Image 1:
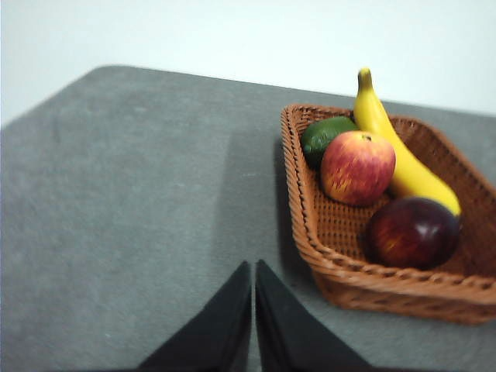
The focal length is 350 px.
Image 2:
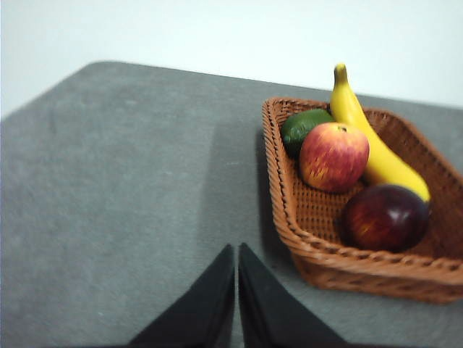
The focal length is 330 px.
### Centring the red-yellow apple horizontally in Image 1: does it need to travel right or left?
Left.

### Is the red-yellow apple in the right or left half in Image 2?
Right.

